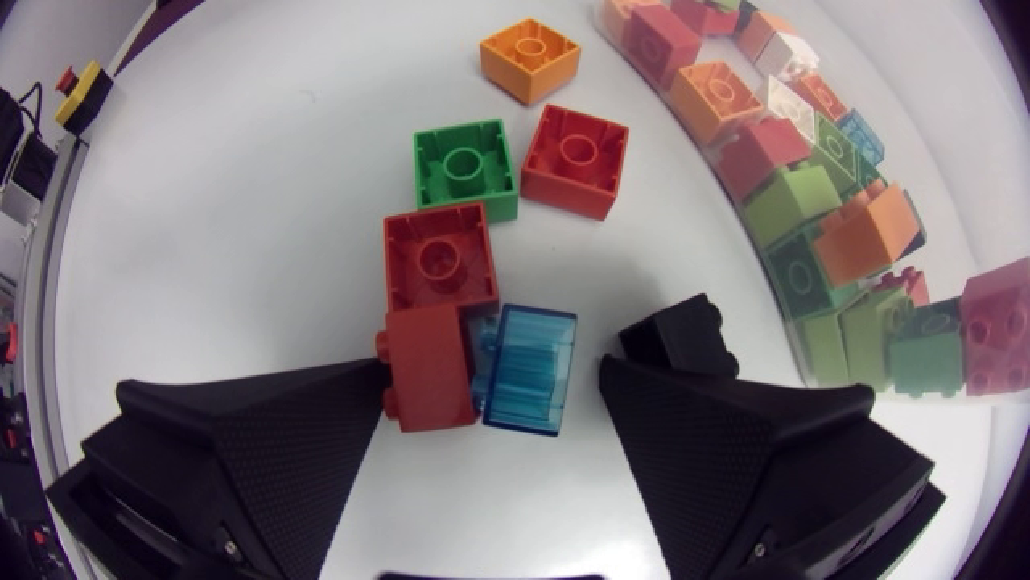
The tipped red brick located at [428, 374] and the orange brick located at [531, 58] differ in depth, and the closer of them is the tipped red brick.
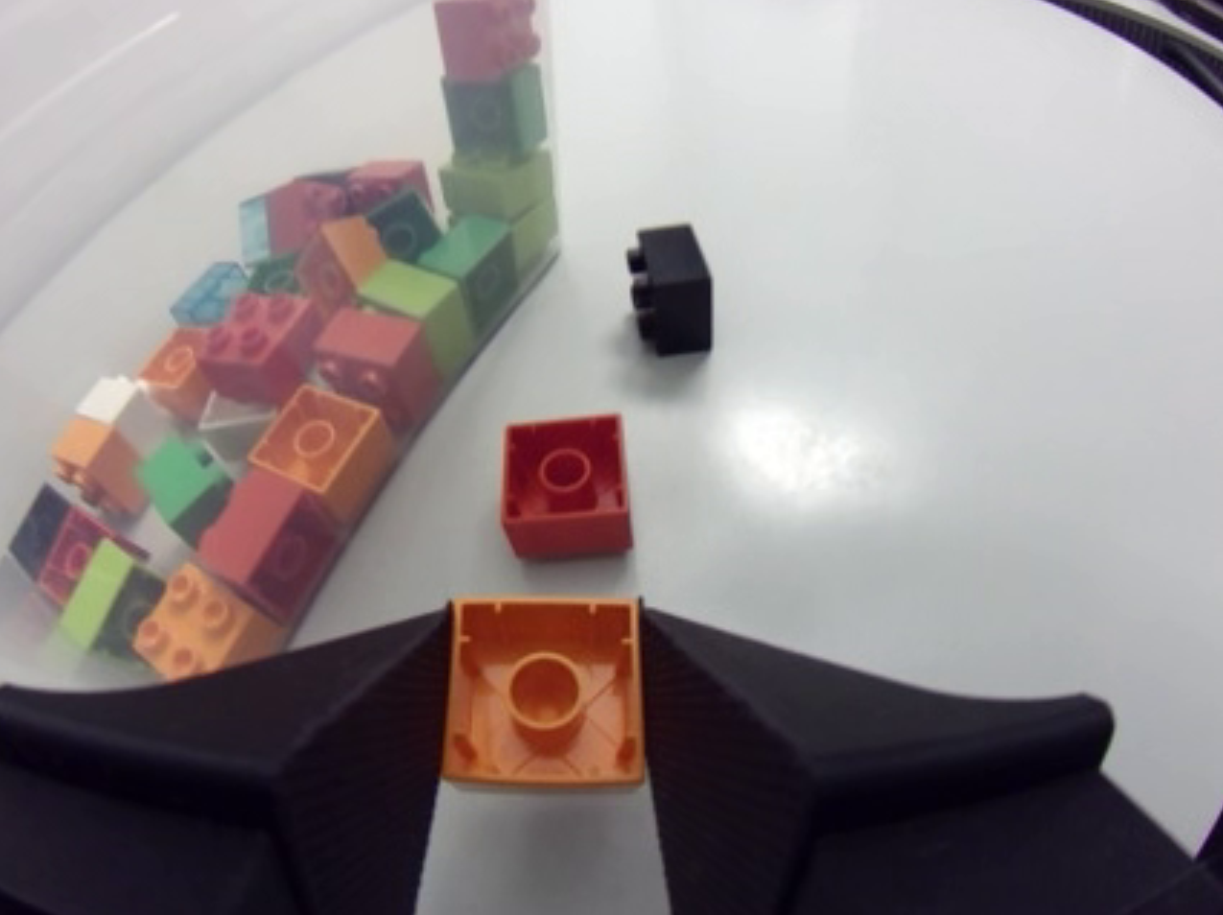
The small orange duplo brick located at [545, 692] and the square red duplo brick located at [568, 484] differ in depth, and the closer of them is the small orange duplo brick.
